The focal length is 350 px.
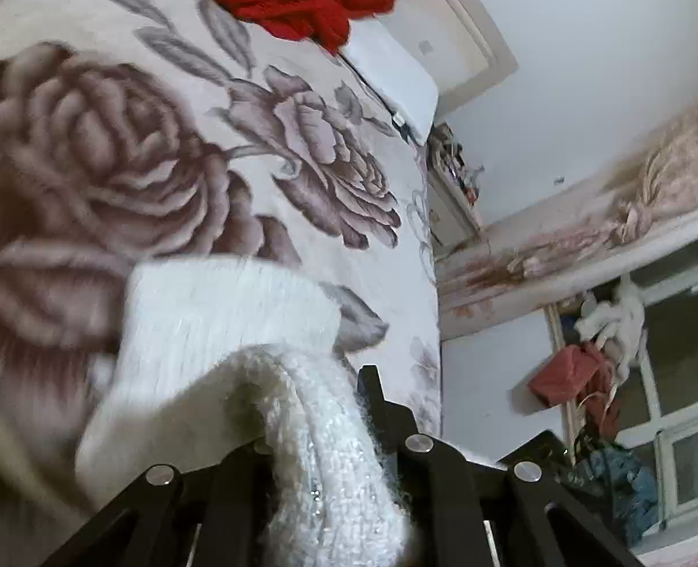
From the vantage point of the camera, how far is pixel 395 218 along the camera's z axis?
0.826 m

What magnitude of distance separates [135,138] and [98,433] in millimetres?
325

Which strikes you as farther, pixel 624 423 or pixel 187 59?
pixel 624 423

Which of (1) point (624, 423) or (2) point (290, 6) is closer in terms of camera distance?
(2) point (290, 6)

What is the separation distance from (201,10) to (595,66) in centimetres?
169.3

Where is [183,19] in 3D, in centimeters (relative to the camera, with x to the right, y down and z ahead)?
(-28.7, -46.9, 44.4)

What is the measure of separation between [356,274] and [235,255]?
250 mm

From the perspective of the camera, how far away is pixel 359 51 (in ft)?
3.157

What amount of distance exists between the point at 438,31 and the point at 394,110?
0.472m

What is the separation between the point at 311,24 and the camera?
75.2 cm

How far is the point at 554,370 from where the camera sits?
47.33 inches

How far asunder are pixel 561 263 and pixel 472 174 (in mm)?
671

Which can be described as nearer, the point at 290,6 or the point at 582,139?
the point at 290,6

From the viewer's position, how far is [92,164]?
271 millimetres

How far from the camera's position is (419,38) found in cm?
114.8

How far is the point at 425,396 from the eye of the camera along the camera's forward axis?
2.163 feet

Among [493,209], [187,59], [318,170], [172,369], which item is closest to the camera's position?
[172,369]

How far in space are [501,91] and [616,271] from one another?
95.7 cm

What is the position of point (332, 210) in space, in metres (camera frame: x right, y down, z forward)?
(-0.030, -0.129, 0.619)

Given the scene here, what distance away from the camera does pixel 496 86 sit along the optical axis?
1.351m

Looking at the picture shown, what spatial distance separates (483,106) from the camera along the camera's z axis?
4.741ft

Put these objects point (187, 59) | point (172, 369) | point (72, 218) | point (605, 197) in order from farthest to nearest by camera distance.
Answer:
point (605, 197) > point (187, 59) > point (72, 218) > point (172, 369)

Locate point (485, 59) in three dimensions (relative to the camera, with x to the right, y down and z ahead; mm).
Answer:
(595, -962, 1215)
